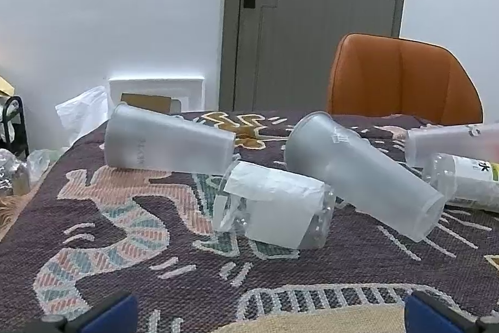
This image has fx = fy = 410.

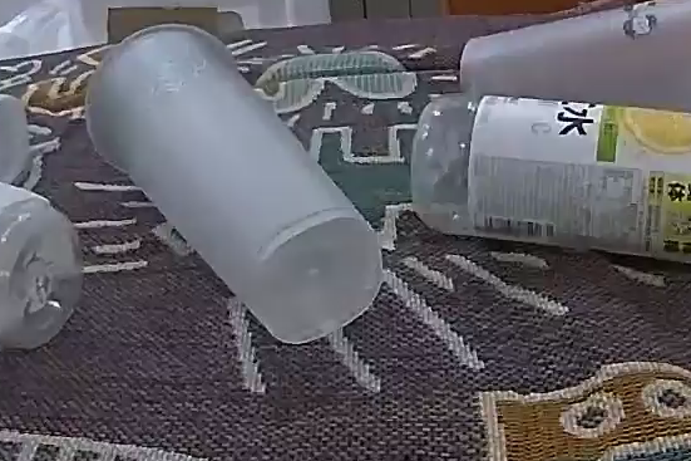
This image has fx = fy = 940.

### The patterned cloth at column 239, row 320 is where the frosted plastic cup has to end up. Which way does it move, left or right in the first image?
left

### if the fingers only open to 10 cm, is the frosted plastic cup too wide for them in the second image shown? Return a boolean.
false

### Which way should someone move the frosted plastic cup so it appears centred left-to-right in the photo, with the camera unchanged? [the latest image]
right

